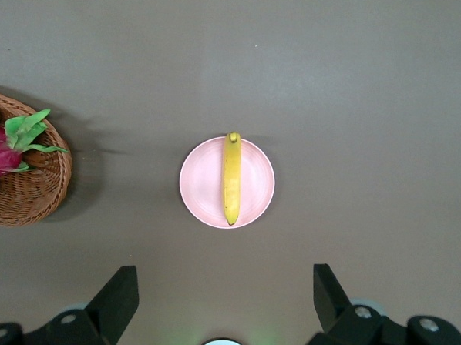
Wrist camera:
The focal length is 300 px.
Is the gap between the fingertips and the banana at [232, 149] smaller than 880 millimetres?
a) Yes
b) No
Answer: a
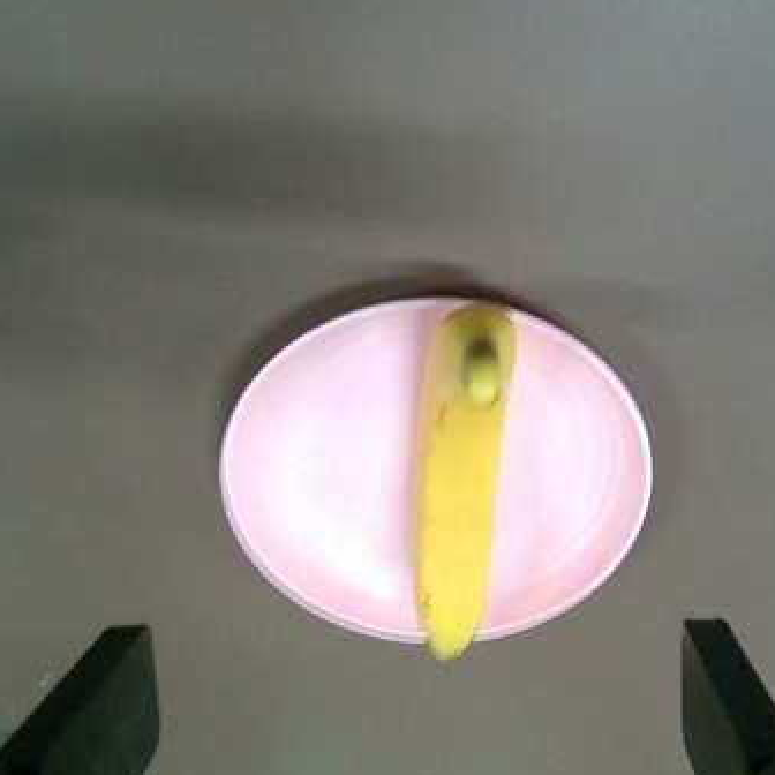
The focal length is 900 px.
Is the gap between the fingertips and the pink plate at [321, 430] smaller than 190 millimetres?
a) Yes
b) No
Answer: b
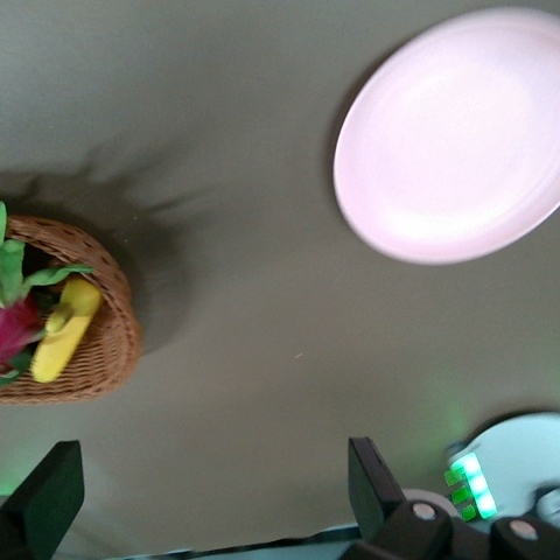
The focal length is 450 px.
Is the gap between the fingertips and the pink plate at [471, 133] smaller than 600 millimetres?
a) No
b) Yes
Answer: b
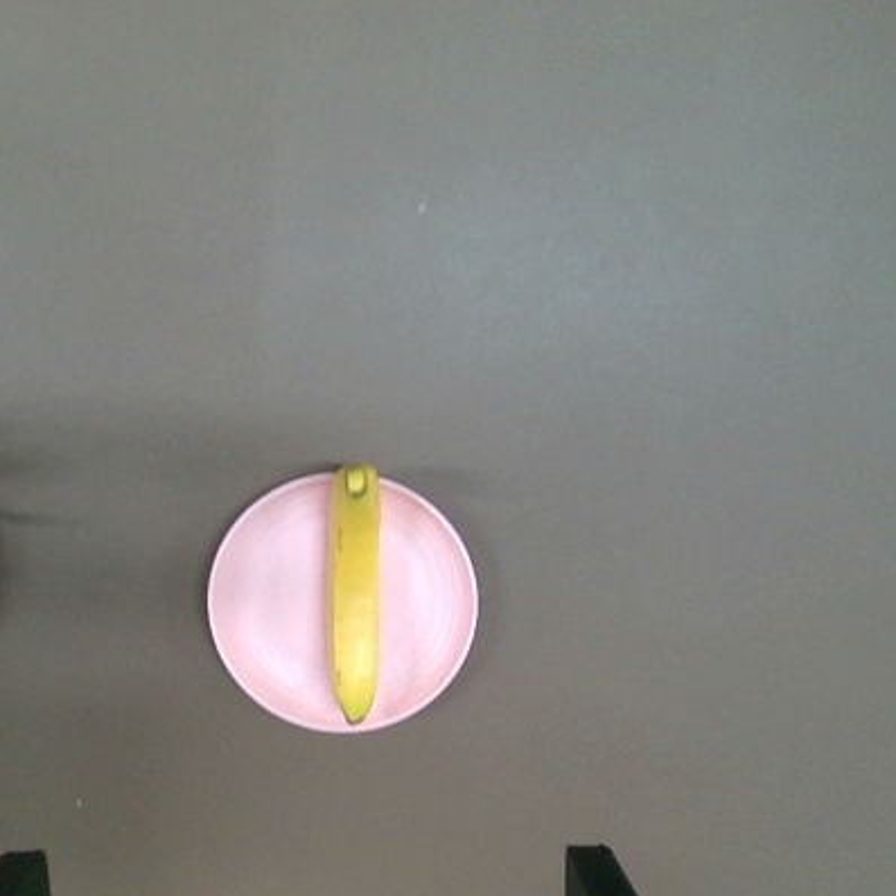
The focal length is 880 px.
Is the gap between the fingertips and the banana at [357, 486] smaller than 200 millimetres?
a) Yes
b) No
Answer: b
